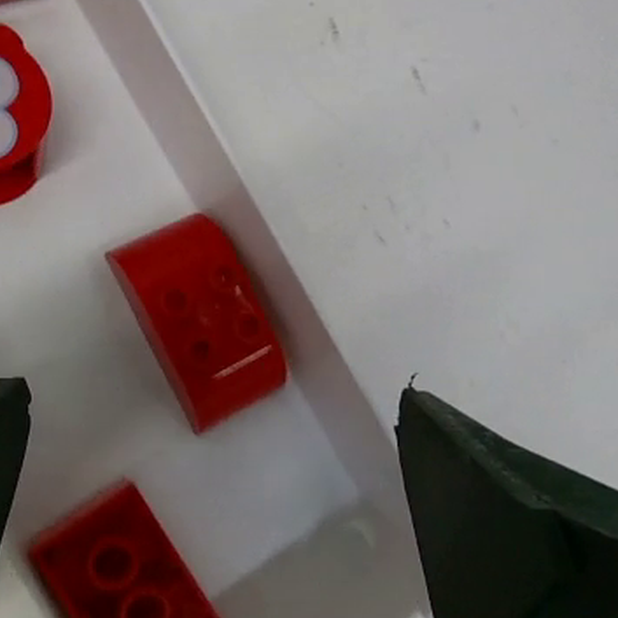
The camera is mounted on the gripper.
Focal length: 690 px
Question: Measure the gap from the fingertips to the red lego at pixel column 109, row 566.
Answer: The gap is 2.5 in.

